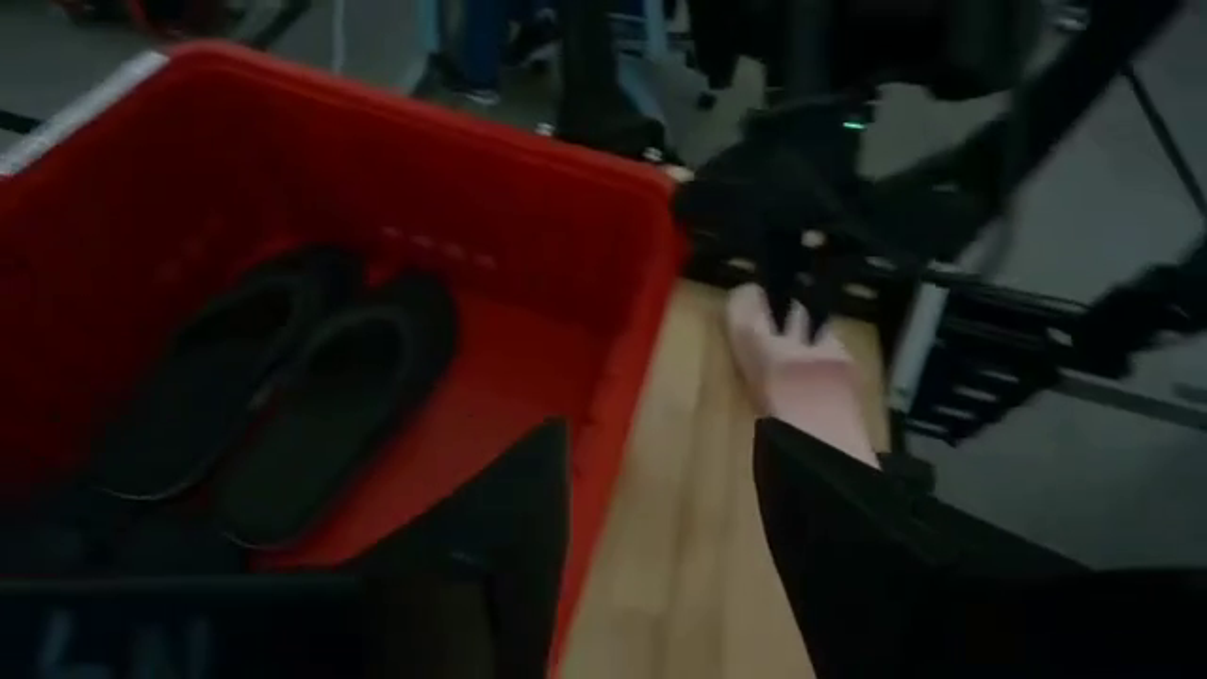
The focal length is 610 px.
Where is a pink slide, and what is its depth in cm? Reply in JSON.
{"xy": [802, 378], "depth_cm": 59.1}
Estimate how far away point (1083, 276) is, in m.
2.021
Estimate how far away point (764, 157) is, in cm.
34.3
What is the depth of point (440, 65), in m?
2.197
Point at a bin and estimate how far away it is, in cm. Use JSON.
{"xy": [229, 159], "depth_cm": 53.4}
